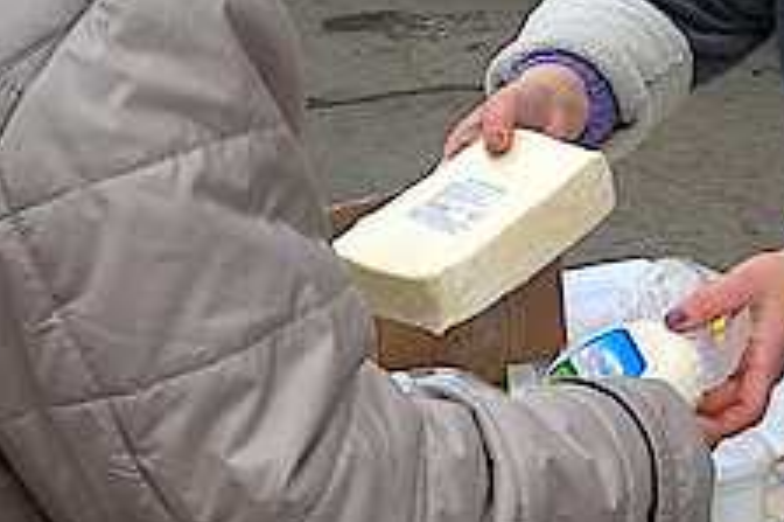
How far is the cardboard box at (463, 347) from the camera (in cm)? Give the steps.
Edges: (335, 232), (563, 319)
Real size ~ 24.8 cm
Size in pixels = sqrt((563 - 335)**2 + (319 - 232)**2) = 244 px
Focal length ~ 2150 px
Distance = focal length * real size / size in pixels = 2150 * 24.8 / 244 = 218.5 cm
